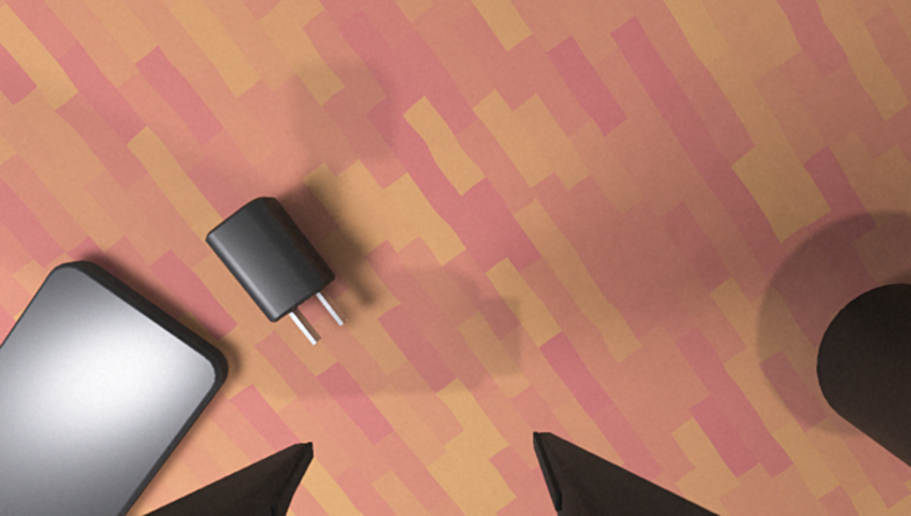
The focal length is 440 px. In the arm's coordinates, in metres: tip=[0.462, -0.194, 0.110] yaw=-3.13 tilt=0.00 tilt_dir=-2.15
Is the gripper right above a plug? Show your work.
Plug: at (274, 261)
Going straight down, the gripper lands at: (430, 373)
Offset right in the image ~ -0.051 m
Offset up in the image ~ 0.051 m
Image right, in the arm's axes = (cos(yaw), sin(yaw)) = (cos(-3.13), sin(-3.13)) = (-1.000, -0.012)
Image up, in the arm's axes = (-sin(yaw), cos(yaw)) = (0.012, -1.000)
Move = offset right * image right + offset up * image up = -0.051 * (-1.000, -0.012) + 0.051 * (0.012, -1.000) = (0.052, -0.050) m
New position = tip + move = (0.462, -0.194) + (0.052, -0.050) = (0.514, -0.244) m
Length of the move = sqrt(0.052**2 + (-0.050)**2) = 0.072 m
Lined up (within 0.02 m)? 0.072 >= 0.02, so no
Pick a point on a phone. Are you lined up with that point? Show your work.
Phone: at (95, 395)
Going straight down, the gripper lands at: (430, 373)
Offset right in the image ~ -0.131 m
Offset up in the image ~ 0.001 m
Image right, in the arm's axes = (cos(yaw), sin(yaw)) = (cos(-3.13), sin(-3.13)) = (-1.000, -0.012)
Image up, in the arm's axes = (-sin(yaw), cos(yaw)) = (0.012, -1.000)
Move = offset right * image right + offset up * image up = -0.131 * (-1.000, -0.012) + 0.001 * (0.012, -1.000) = (0.131, 0.001) m
New position = tip + move = (0.462, -0.194) + (0.131, 0.001) = (0.593, -0.193) m
Length of the move = sqrt(0.131**2 + 0.001**2) = 0.131 m
Lined up (within 0.02 m)? 0.131 >= 0.02, so no
